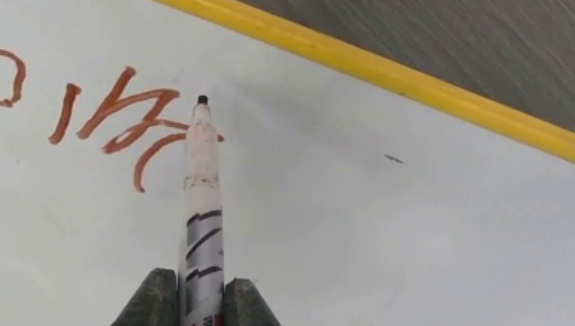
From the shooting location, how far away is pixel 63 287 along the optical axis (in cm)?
27.8

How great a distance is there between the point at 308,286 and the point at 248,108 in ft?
0.274

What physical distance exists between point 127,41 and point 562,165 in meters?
0.122

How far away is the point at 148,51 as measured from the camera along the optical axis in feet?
0.580

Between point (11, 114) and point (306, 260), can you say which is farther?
point (306, 260)

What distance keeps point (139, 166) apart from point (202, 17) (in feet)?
0.215

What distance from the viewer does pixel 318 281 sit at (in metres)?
0.237

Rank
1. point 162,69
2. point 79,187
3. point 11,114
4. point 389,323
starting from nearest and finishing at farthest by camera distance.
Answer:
point 162,69
point 11,114
point 79,187
point 389,323

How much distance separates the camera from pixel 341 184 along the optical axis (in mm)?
201

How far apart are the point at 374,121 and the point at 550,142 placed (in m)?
0.046

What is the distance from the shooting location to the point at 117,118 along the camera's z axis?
197 mm

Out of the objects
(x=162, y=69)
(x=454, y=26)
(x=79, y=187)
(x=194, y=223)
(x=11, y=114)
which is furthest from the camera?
(x=454, y=26)

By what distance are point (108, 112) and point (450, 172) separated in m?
0.103

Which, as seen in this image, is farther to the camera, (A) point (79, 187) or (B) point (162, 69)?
(A) point (79, 187)

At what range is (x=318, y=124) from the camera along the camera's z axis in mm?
186

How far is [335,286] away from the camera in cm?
23.7

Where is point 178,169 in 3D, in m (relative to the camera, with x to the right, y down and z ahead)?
(-0.036, 0.002, 0.211)

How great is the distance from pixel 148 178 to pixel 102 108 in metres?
0.032

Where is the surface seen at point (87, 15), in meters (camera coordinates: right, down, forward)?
(-0.054, -0.039, 0.171)

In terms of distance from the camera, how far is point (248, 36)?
169 mm

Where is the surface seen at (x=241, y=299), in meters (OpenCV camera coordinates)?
(-0.009, 0.026, 0.121)

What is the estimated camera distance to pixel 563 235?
201 mm

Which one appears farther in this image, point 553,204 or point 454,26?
point 454,26
